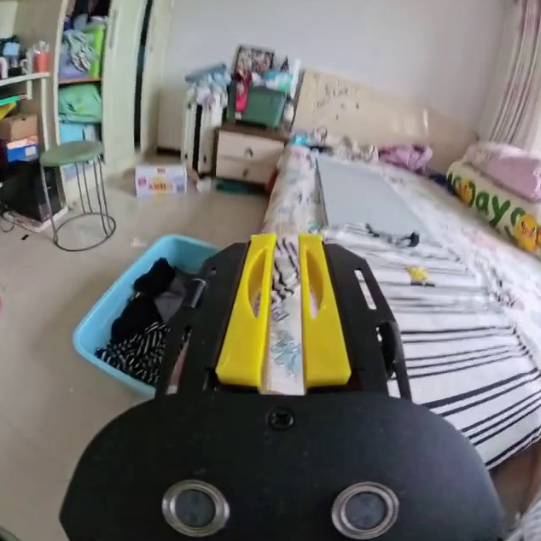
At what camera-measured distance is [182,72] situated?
1691 millimetres

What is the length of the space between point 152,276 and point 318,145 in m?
1.428

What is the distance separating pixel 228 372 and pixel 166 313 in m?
0.730

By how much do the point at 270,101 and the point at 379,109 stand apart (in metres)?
1.045

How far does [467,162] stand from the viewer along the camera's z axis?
1389 millimetres

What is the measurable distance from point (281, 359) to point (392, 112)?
7.824 feet

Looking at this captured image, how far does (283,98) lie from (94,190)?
172.5cm

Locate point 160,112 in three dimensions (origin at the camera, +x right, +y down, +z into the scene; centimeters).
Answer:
(-116.3, -155.7, 195.0)

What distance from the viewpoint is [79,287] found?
3.148ft

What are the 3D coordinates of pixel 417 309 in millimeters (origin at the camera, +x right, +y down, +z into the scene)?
(337, 101, 491)

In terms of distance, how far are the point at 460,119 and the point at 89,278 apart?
3.396m

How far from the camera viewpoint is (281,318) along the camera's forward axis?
454 millimetres

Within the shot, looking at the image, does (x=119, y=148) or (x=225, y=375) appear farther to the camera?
(x=119, y=148)

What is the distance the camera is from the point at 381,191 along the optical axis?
1105 mm

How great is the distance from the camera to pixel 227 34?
1.456m

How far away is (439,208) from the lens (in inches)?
45.35

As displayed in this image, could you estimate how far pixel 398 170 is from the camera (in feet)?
5.441

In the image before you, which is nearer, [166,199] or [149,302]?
[149,302]

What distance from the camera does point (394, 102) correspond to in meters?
1.681

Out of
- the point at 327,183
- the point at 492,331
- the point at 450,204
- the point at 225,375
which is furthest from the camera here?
the point at 450,204

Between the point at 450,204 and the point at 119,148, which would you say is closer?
the point at 450,204

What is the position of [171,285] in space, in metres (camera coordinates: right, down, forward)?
(-0.359, 0.061, 0.834)

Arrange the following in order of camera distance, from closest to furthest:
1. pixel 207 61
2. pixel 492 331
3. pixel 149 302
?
1. pixel 492 331
2. pixel 149 302
3. pixel 207 61
